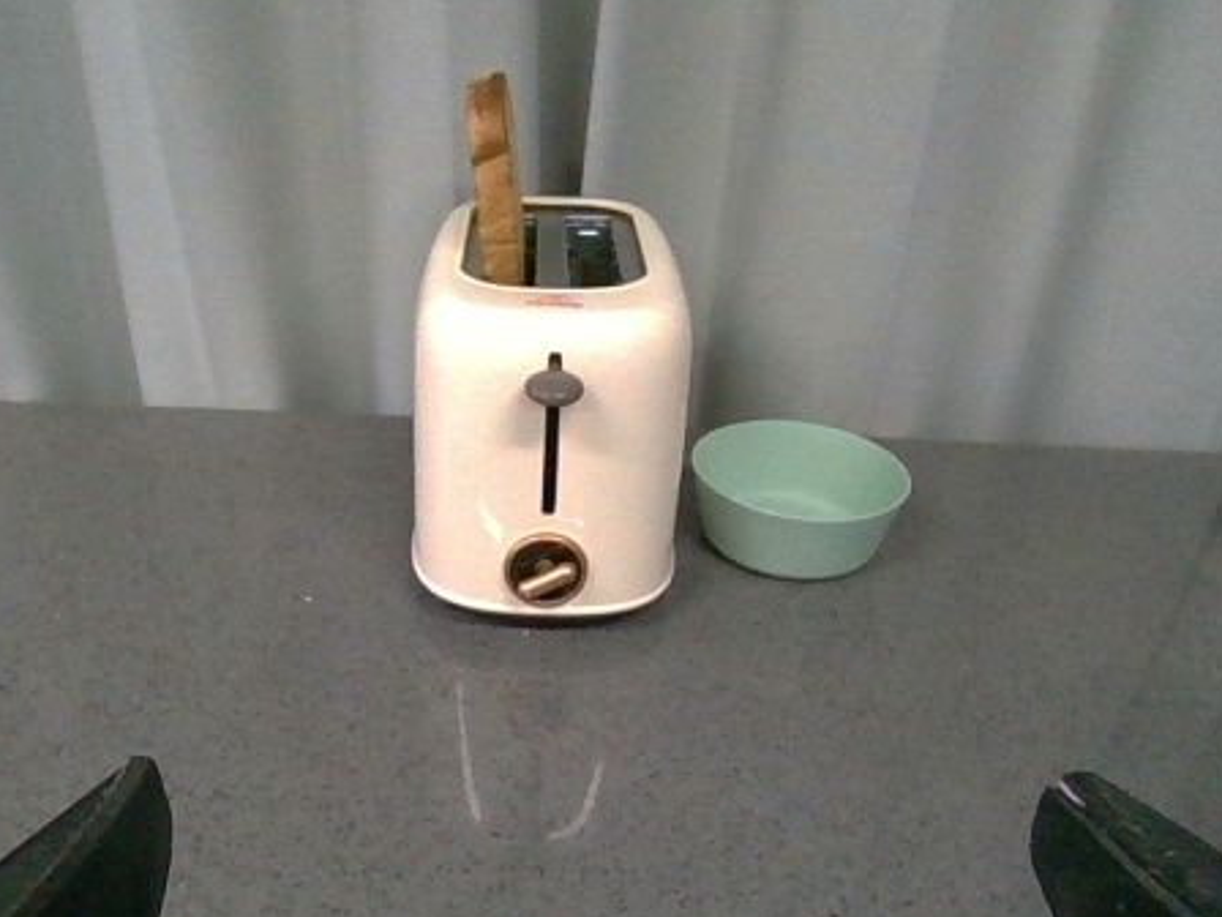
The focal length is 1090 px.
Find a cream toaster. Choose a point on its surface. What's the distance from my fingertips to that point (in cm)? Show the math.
Where the fingertips would meet: at (591, 804), depth ≈ 10.2 cm
Cream toaster: at (555, 383), depth ≈ 45.6 cm
Ahead = object depth - fingertip depth = 45.6 - 10.2 = 35.4 cm
Right of the fingertips ≈ 1.6 cm
Down from the fingertips ≈ -10.1 cm
Straight-line distance = √(ahead² + right² + down²) = √(35.4² + 1.6² + (-10.1)²) = 36.8 cm
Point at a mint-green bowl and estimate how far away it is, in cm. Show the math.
Location: (789, 519)
Opposite edges: (699, 499), (904, 499)
Size in pixels = 904 - 699 = 205 px
Actual size ≈ 11.5 cm
Distance from the camera = focal length × actual size / size in pixels = 1090 × 11.5 / 205 = 61.1 cm
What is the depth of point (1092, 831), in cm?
9.1
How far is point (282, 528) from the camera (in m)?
0.639
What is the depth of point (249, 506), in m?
0.662
